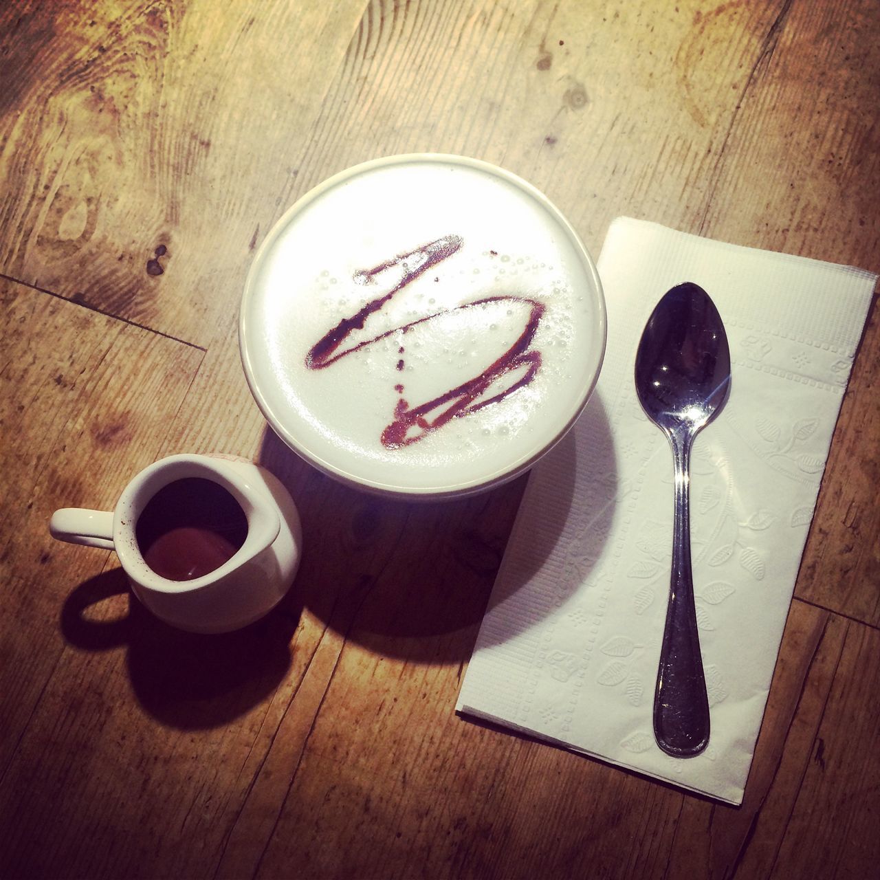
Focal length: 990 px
The length of the spoon handle at column 680, row 634 is what, in centimeters? 10.9 cm
How wide is the white coffee cup at column 421, row 326, for grasping purposes, in centimeters? 11.1 cm
I need the width of the coffee cup rim at column 363, row 477. In centimeters, please. 10.9 cm
For this image, determine the depth of the white coffee cup at column 421, row 326. In centimeters, please. 30.2 cm
